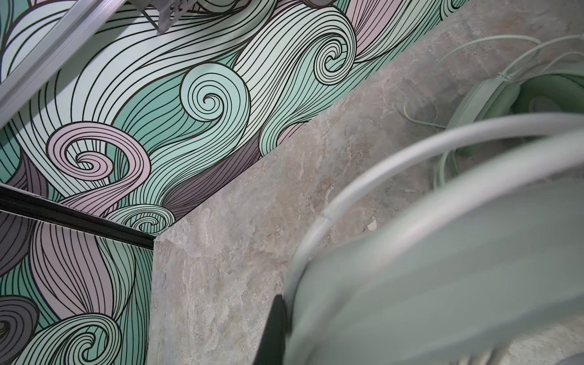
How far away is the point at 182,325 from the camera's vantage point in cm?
45.6

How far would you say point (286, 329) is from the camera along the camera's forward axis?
0.073 m

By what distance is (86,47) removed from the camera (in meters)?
0.334

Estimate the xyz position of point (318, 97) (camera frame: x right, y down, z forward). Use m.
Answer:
(0.081, -0.223, 0.543)

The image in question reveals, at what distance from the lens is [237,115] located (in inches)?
19.84

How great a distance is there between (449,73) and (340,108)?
0.736ft

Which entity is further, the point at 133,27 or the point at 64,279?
the point at 64,279

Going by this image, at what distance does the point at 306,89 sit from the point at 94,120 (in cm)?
46.0

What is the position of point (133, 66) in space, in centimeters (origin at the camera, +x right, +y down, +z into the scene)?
(-28.1, -20.8, 37.4)

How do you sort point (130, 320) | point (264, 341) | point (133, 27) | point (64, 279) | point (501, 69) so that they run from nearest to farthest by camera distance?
point (264, 341)
point (133, 27)
point (501, 69)
point (64, 279)
point (130, 320)

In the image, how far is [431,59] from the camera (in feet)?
1.502

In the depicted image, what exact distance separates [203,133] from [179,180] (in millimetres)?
156

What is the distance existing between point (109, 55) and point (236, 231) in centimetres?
39.2

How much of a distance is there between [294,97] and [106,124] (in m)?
0.415

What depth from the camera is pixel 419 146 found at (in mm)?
65

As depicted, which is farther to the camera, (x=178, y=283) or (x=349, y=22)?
(x=178, y=283)

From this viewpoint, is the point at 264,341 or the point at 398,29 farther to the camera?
the point at 398,29

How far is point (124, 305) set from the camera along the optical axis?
52.4cm

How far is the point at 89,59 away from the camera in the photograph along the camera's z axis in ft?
1.133

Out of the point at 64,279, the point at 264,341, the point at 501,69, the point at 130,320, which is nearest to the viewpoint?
the point at 264,341

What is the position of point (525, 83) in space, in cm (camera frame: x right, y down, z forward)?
(31.7, -13.0, 27.3)

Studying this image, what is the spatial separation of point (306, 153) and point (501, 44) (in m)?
0.427

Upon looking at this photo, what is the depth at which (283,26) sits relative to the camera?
41.3 cm
